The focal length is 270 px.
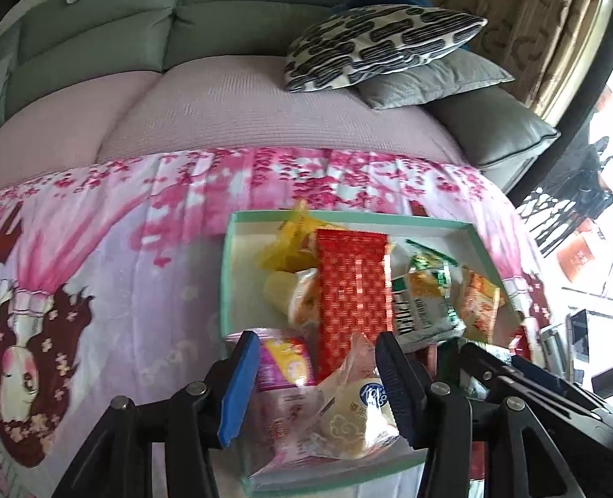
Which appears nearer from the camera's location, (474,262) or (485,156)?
(474,262)

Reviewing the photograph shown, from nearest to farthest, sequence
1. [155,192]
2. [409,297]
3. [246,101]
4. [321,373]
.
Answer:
[321,373] < [409,297] < [155,192] < [246,101]

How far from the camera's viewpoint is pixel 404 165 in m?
0.394

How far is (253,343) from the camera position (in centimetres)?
10.4

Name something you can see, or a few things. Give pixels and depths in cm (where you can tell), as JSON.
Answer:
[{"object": "shallow mint-green box", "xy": [431, 220], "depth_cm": 28.8}, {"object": "clear-wrapped pastry pack", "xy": [352, 415]}, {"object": "long red pack", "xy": [352, 288], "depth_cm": 19.4}, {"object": "cloth", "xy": [98, 253], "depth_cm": 21.8}, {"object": "pink pack", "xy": [282, 362], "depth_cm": 16.0}]

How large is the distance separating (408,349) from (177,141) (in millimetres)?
404

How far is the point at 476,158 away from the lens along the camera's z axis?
0.487 meters

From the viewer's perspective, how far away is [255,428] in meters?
0.138

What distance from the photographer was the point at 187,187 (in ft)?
0.943

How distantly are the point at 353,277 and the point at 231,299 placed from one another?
9.9 cm

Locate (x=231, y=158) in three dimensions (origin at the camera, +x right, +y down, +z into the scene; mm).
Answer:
(-98, -119, 330)

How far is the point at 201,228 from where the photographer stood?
257 millimetres

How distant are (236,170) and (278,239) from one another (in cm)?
14.1

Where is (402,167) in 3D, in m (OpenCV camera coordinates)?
(0.149, -0.130, 0.390)

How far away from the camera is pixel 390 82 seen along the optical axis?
460 mm

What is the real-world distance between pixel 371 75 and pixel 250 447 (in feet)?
1.954

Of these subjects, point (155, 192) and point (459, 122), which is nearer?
point (155, 192)

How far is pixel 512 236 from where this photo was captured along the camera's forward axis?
1.169 ft
